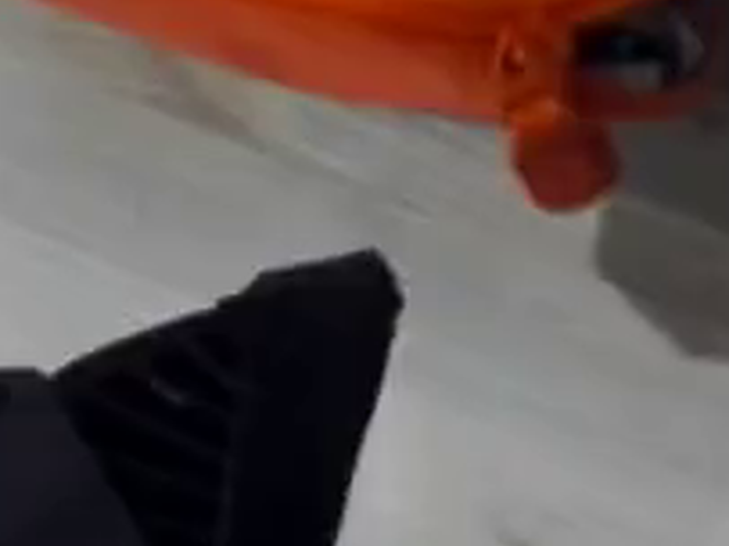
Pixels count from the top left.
Can you see whether the surface at (651, 461) or the surface at (149, 195) is farther from the camera?
=> The surface at (149, 195).
Guess how far the surface at (583, 224) is from the lens.
=> Roughly 29 centimeters.
Which is farther from the spot the photo was taken from, the surface at (429, 249) or the surface at (156, 278)?
=> The surface at (156, 278).
Can you tell me which is farther away, the surface at (533, 116) or the surface at (447, 242)?
=> The surface at (447, 242).
